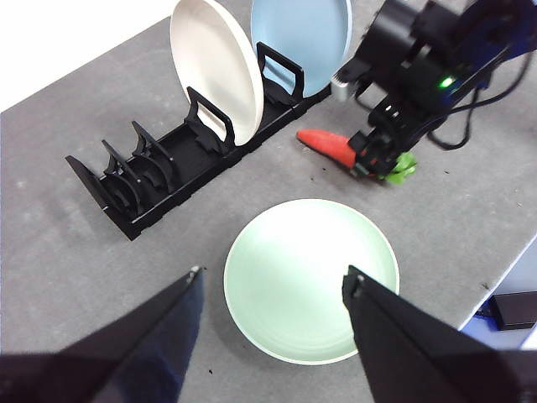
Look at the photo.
[INFO] forward end effector travel left to the green plate near (312, 280) (mm): 282
[INFO] the carrot near (328, 148) distance from viewpoint (mm): 550
